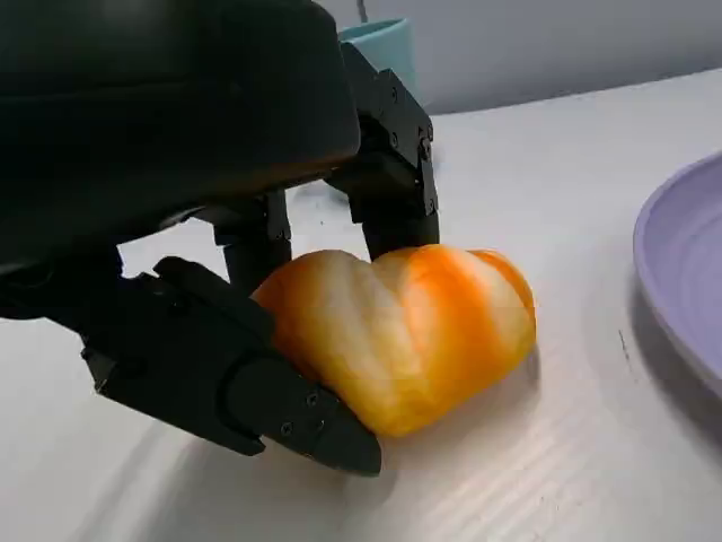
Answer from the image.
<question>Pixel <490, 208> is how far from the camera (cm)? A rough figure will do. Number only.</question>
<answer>25</answer>
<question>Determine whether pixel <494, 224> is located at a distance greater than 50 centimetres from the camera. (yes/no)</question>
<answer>no</answer>
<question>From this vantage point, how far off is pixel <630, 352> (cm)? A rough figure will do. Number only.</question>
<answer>15</answer>
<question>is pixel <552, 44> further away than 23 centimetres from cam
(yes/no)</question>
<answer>yes</answer>
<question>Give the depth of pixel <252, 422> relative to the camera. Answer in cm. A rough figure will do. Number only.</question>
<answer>9</answer>
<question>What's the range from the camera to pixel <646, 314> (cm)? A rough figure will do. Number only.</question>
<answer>16</answer>
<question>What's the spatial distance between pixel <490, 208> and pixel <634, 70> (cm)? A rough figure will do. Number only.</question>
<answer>22</answer>
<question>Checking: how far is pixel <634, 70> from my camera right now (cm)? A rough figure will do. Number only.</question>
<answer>36</answer>
